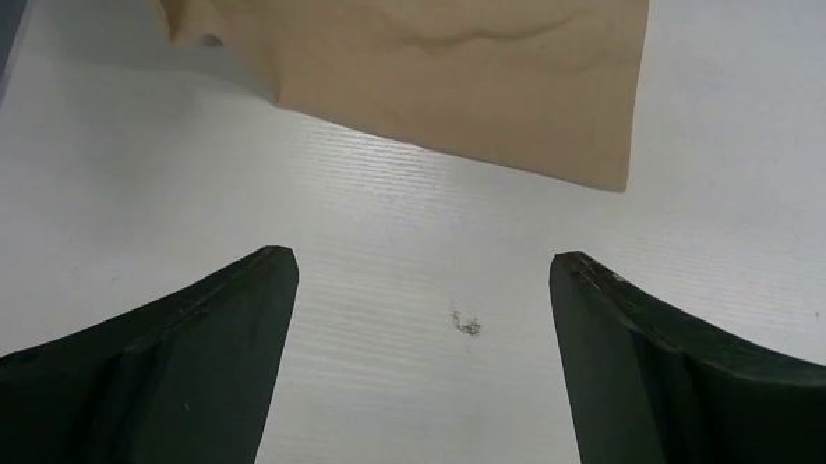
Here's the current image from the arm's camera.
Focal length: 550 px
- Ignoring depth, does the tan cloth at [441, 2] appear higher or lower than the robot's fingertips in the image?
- higher
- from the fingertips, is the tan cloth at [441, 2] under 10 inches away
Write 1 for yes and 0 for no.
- 1
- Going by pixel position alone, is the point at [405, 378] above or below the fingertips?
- below
